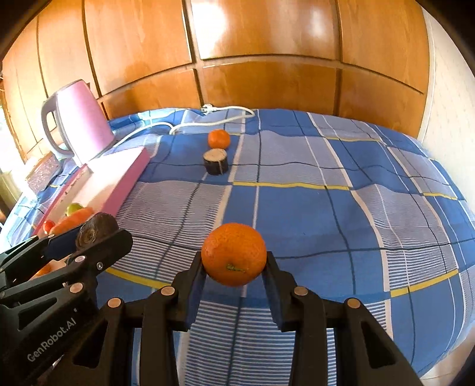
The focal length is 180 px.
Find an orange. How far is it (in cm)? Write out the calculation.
Position in the image: (233, 251)
Edge pixels: (201, 254), (266, 254)
Apparent span = 266 - 201 = 65 px
True span ≈ 3.7 cm
Distance from the camera = focal length × true span / apparent span = 180 × 3.7 / 65 = 10.2 cm
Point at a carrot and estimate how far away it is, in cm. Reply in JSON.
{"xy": [80, 216], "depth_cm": 18.1}
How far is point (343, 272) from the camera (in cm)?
13.1
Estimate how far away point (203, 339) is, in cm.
10.9
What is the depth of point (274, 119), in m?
0.377
